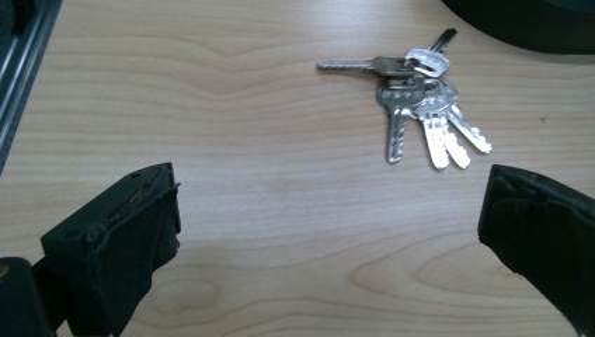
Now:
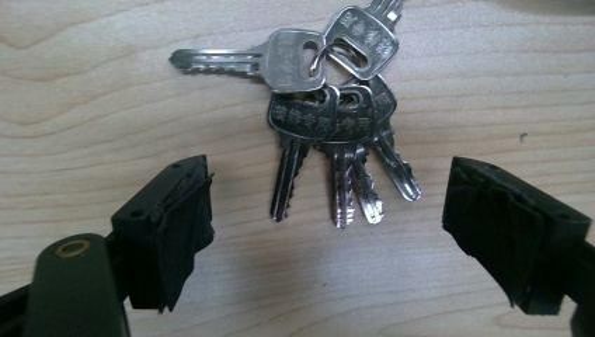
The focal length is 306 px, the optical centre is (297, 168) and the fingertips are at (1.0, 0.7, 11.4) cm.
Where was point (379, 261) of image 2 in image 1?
[475, 201]
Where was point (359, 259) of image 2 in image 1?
[460, 198]
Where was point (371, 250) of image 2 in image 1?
[467, 191]
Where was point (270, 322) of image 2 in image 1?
[397, 254]
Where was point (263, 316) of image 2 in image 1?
[390, 248]
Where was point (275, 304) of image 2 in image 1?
[400, 235]
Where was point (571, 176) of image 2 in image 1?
[589, 146]
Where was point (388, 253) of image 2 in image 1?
[479, 194]
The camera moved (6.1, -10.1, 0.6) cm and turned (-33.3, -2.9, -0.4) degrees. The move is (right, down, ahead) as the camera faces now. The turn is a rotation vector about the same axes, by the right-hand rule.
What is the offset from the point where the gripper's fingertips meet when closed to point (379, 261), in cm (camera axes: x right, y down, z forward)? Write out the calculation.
In image 1: (475, 201)
Lens distortion: small
Without the rotation = (475, 201) rotated by (33.3, 2.9, 0.4) degrees = (520, 11)
Shift in y = 11 - 261 = -250 px
Pixels from centre = 11 - 168 = -157 px
Depth = (focal length · move down - pixels from centre · move ahead) / shift = (306 · (-10.1) - (-157) · 0.6) / (-250) = (-3090.6 - (-94.2)) / (-250) = -2996.4 / (-250) = 12.0 cm
Right of the camera = (x - centre x) · depth / focal length = (379 - 297) · 12.0 / 306 = 3.2 cm
Down from the camera = (y - centre y) · depth / focal length = (261 - 168) · 12.0 / 306 = 3.6 cm
Offset = (right, down, depth) - fingertips = (3.2, 3.6, 12.0) - (1.0, 0.7, 11.4) = (2.2, 2.9, 0.6) cm
Between the fingers? no
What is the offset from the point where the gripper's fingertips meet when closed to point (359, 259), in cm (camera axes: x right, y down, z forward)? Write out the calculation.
In image 1: (460, 198)
Lens distortion: small
Without the rotation = (460, 198) rotated by (33.3, 2.9, 0.4) degrees = (503, 7)
Shift in y = 7 - 259 = -252 px
Pixels from centre = 7 - 168 = -161 px
Depth = (focal length · move down - pixels from centre · move ahead) / shift = (306 · (-10.1) - (-161) · 0.6) / (-252) = (-3090.6 - (-96.6)) / (-252) = -2994 / (-252) = 11.9 cm
Right of the camera = (x - centre x) · depth / focal length = (359 - 297) · 11.9 / 306 = 2.4 cm
Down from the camera = (y - centre y) · depth / focal length = (259 - 168) · 11.9 / 306 = 3.5 cm
Offset = (right, down, depth) - fingertips = (2.4, 3.5, 11.9) - (1.0, 0.7, 11.4) = (1.4, 2.8, 0.5) cm
Between the fingers? no
